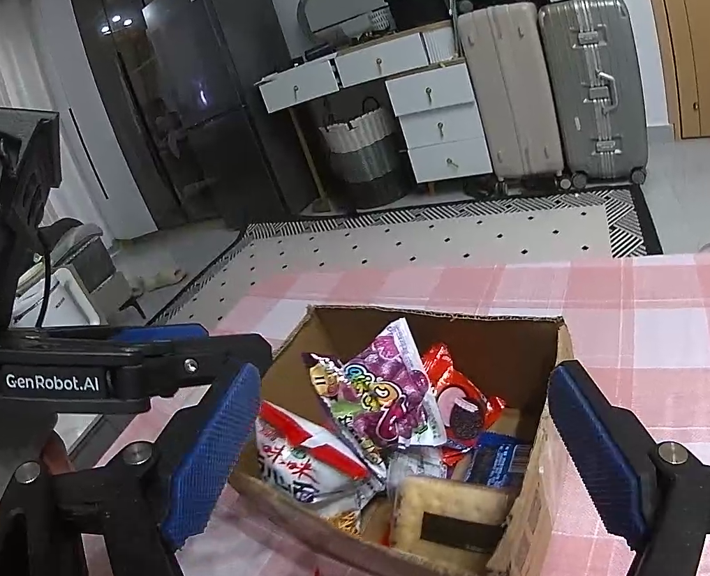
range to pixel (377, 206) (feet) = 8.2
pixel (448, 148) camera distance (feet) = 7.0
pixel (412, 401) / pixel (331, 183) distance (feet) = 8.8
camera depth of pixel (331, 183) (feet) = 9.3
farther one between pixel (401, 372) and pixel (108, 97) = pixel (108, 97)
pixel (644, 68) distance from lens (feet) = 6.6
